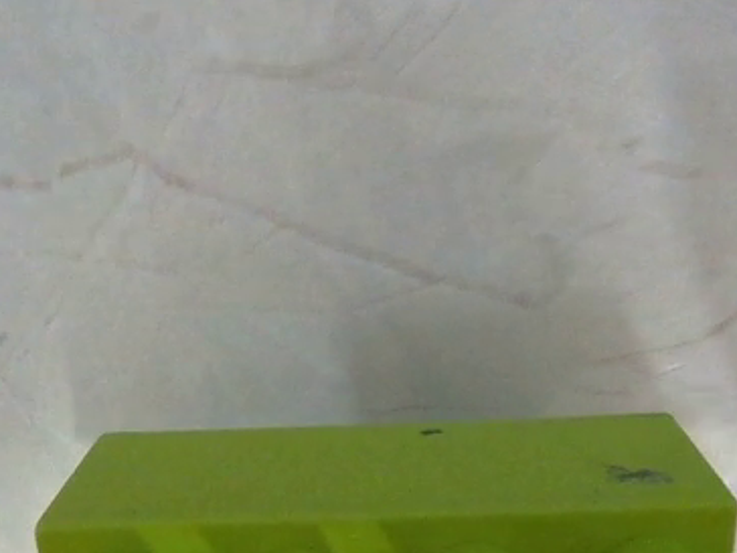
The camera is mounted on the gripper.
The range from the camera to the surface at (x=594, y=387) is 11.6 centimeters.
Along the camera's viewing axis, the surface at (x=187, y=306) is 11.4 centimeters out.
The direct distance between the surface at (x=248, y=452) and the surface at (x=594, y=387) works out to 5.6 centimeters.
Along the camera's viewing axis, the surface at (x=63, y=400) is 11.7 centimeters out.
The surface at (x=659, y=199) sits 11.0 centimeters from the camera.
The range from the camera to the surface at (x=248, y=452) is 8.4 centimeters.
